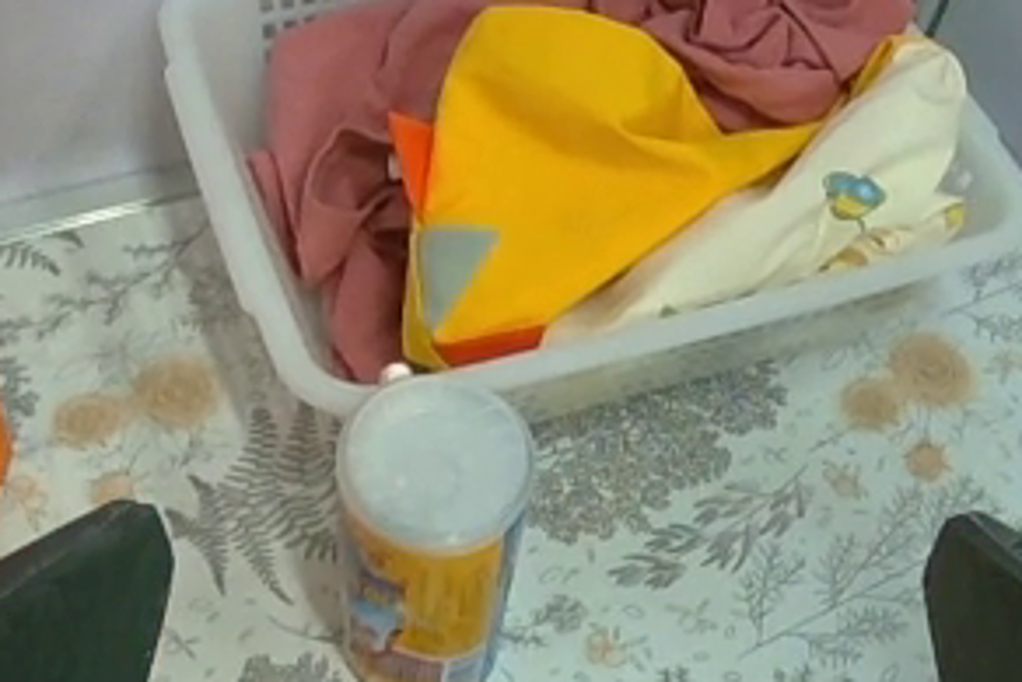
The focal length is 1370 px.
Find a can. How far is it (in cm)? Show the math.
Location: (435, 456)
Edges: (345, 529), (515, 554)
Size in pixels = √((515 − 345)² + (554 − 529)²) = 172 px
True size ≈ 5.7 cm
Distance = focal length × true size ÷ size in pixels = 1370 × 5.7 ÷ 172 = 45.4 cm
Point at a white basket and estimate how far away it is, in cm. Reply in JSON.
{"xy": [232, 8], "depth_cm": 63.7}
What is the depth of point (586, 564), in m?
0.593
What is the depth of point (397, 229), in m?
0.628
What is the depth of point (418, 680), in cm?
52.1
